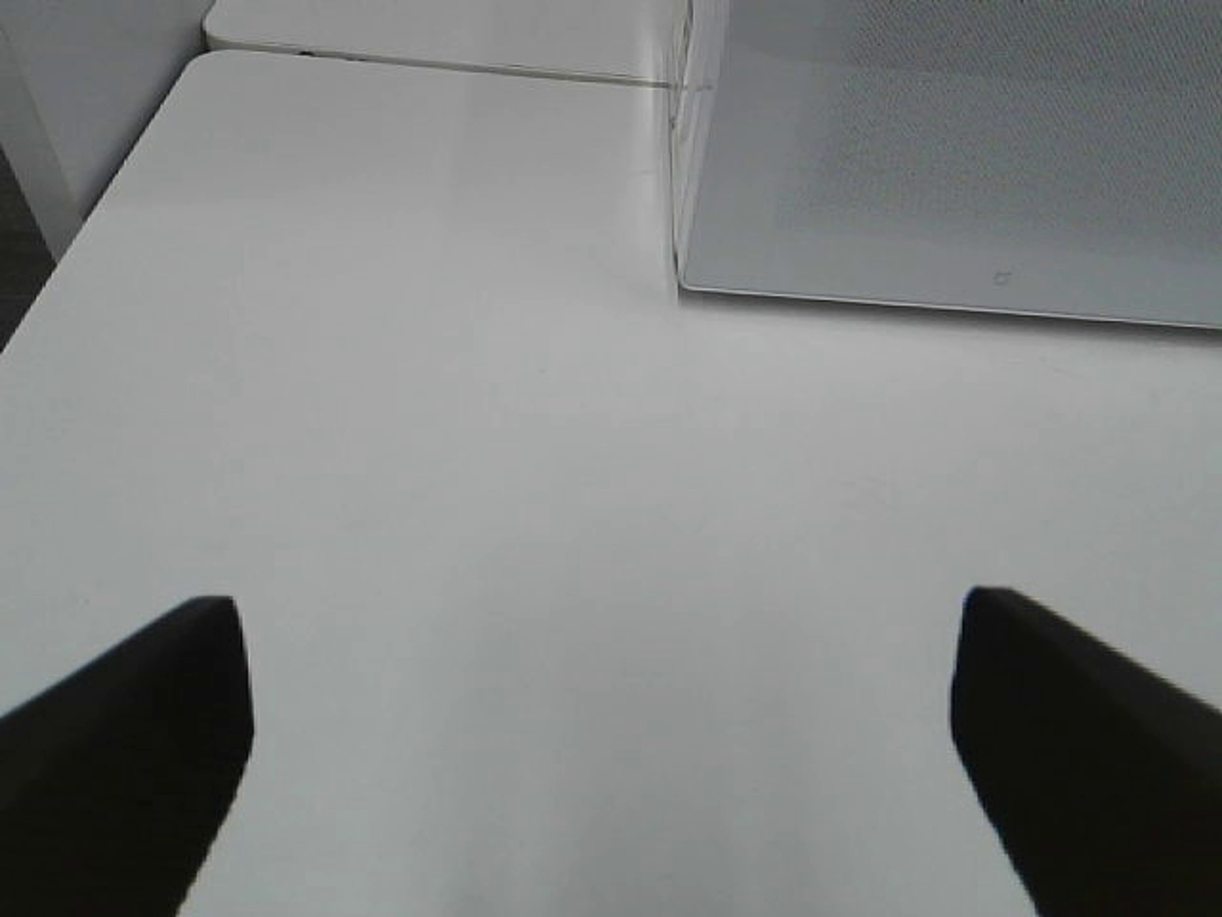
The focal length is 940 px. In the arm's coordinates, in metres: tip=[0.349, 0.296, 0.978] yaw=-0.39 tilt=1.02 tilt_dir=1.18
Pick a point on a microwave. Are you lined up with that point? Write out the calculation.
Microwave: pixel (957, 153)
Going straight down, the gripper lands: below the image
Offset right in the image ≈ 0.172 m
Offset up in the image ≈ 0.327 m
Image right, in the arm's axes = (cos(yaw), sin(yaw)) = (cos(-0.39), sin(-0.39)) = (0.925, -0.380)
Image up, in the arm's axes = (-sin(yaw), cos(yaw)) = (0.380, 0.925)
Move = offset right × image right + offset up × image up = 0.172 × (0.925, -0.380) + 0.327 × (0.380, 0.925) = (0.283, 0.237) m
Target = tip + move = (0.349, 0.296) + (0.283, 0.237) = (0.632, 0.533) m
Length of the move = √(0.283² + 0.237²) = 0.369 m
Lined up (within 0.02 m)? 0.369 ≥ 0.02, so no
